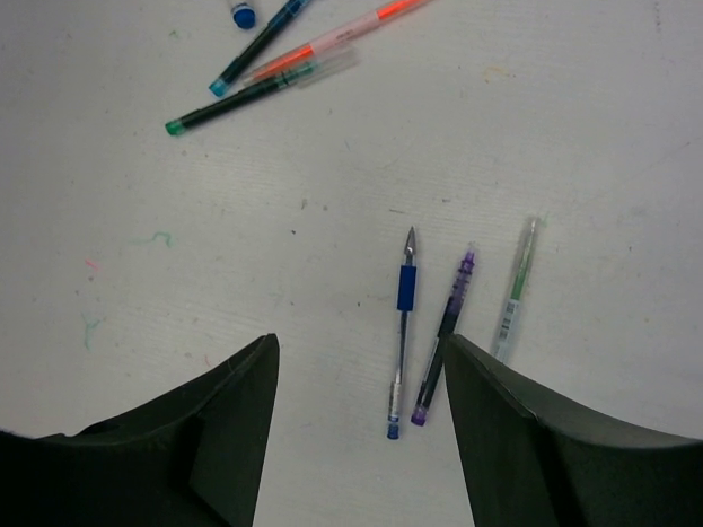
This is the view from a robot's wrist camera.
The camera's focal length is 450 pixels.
The depth of point column 467, row 49 is 29 centimetres.
The depth of point column 369, row 501 is 29 centimetres.
The depth of point column 345, row 181 is 30 centimetres.
The depth of point column 209, row 32 is 32 centimetres.
The depth of point column 113, row 248 is 33 centimetres.
